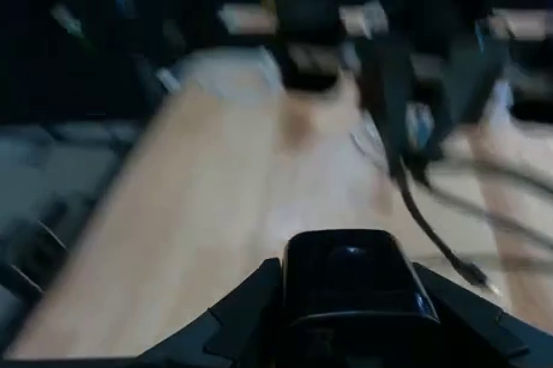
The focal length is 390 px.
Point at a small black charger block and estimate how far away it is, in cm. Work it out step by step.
Position in the image: (360, 336)
Endpoints: (281, 330), (440, 330)
Size in pixels = 440 − 281 = 159 px
True size ≈ 2.9 cm
Depth = focal length × true size ÷ size in pixels = 390 × 2.9 ÷ 159 = 7.1 cm
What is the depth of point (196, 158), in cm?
45.7
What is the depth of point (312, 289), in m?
0.079
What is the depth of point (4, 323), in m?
0.318
